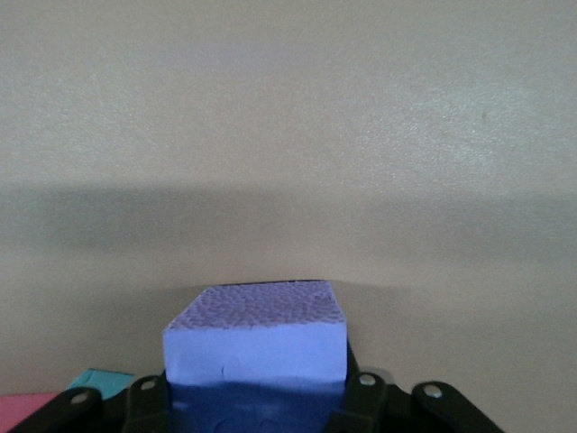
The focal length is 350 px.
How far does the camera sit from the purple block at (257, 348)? about 104 millimetres
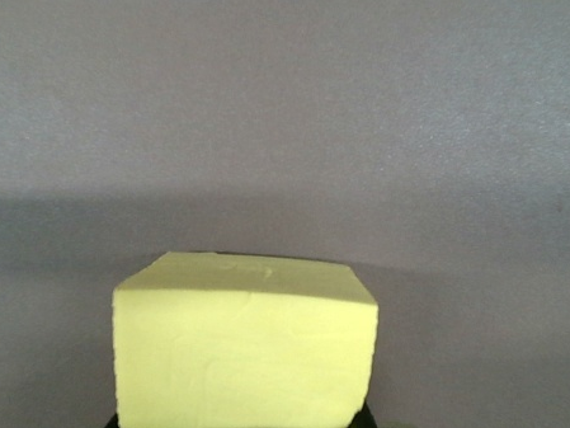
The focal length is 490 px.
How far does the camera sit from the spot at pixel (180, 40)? about 172 millimetres
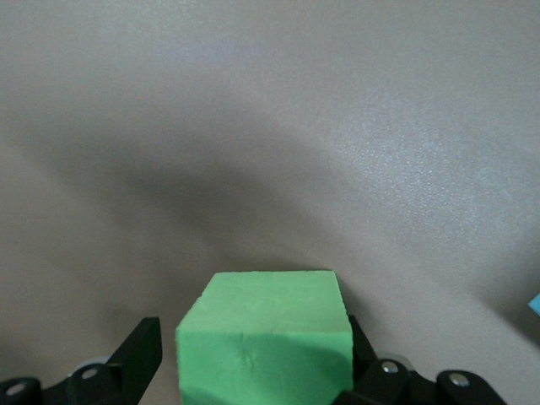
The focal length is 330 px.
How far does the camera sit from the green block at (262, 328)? about 104 millimetres
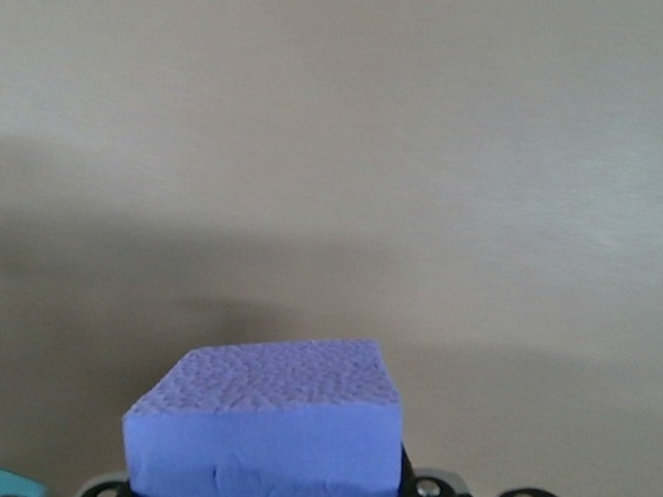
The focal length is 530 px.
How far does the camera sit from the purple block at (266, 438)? about 109 millimetres
